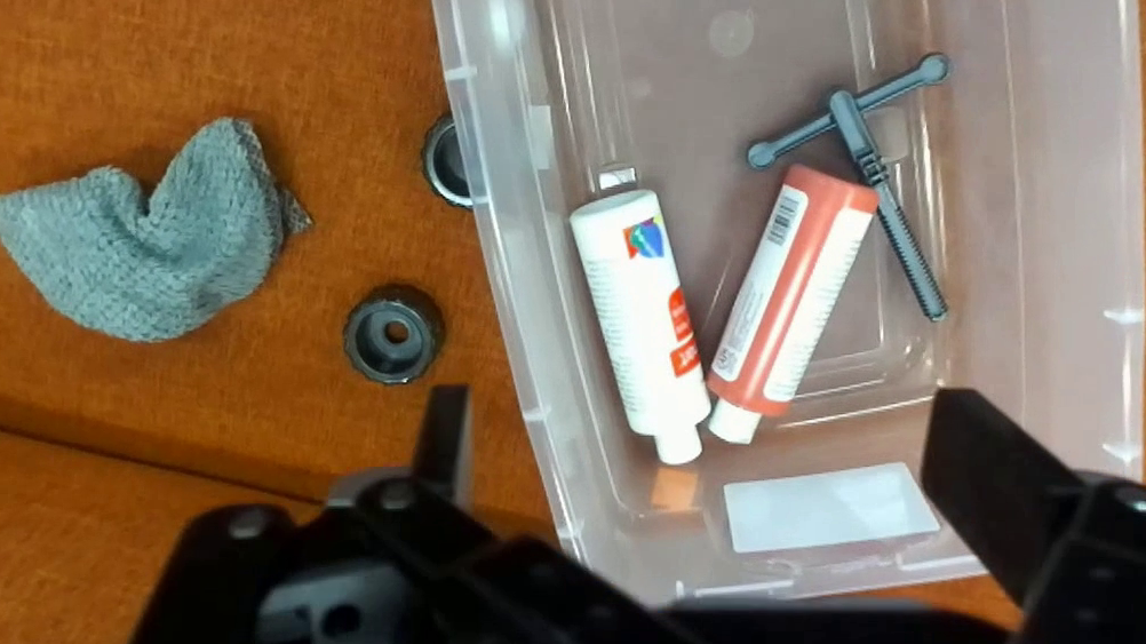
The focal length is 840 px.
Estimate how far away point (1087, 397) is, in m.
0.401
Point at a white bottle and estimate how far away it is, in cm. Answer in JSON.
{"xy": [638, 311], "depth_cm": 48.9}
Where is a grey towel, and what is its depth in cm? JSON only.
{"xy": [149, 243], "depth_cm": 48.1}
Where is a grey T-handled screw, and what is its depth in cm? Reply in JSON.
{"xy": [885, 184], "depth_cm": 47.8}
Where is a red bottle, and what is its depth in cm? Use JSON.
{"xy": [796, 289], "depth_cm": 46.8}
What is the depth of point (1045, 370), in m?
0.428
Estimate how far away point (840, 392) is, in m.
0.538
